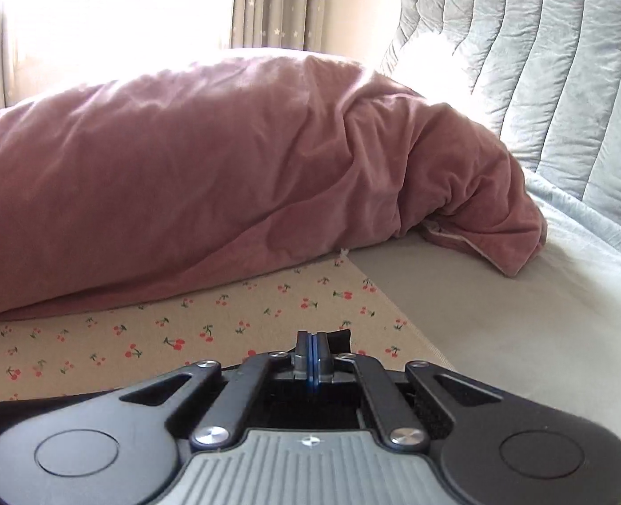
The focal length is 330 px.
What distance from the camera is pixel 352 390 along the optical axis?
90mm

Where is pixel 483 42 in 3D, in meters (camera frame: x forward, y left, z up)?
(0.716, -0.493, 0.606)

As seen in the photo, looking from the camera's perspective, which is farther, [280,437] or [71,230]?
[71,230]

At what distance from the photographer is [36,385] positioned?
17.5 cm

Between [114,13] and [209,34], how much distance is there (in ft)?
2.14

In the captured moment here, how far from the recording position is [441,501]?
0.125 ft

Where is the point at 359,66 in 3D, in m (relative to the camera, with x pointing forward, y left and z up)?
(0.437, -0.072, 0.278)

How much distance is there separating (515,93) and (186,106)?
0.77m

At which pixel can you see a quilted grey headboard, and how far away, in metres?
(564, 70), 0.502 metres

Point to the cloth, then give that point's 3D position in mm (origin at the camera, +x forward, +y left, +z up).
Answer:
[142,337], at (240, 137, -68)

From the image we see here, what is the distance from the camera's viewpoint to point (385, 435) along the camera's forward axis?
0.184 ft

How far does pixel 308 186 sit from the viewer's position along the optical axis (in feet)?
1.05

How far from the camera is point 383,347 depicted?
0.807 ft

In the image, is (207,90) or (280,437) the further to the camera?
(207,90)

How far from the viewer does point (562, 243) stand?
0.43m

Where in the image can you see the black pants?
(343,337)

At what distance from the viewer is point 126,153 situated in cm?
23.6

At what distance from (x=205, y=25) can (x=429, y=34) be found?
1400mm

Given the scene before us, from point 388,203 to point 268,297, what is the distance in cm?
16.8
